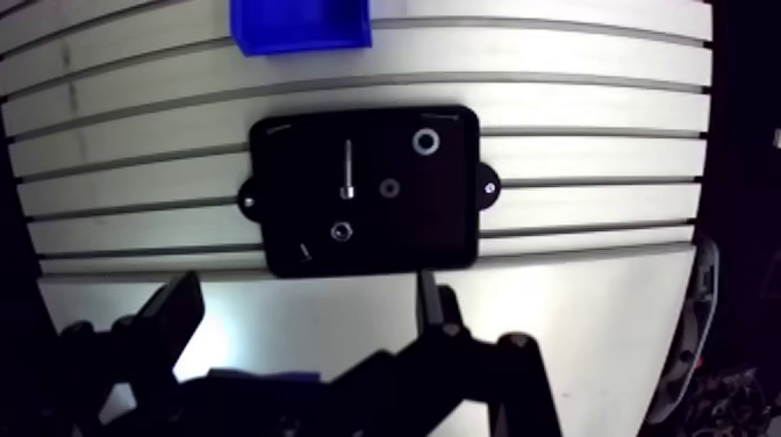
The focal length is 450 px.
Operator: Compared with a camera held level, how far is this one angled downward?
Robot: 72 deg
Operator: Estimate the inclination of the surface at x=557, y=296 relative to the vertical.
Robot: 90 deg
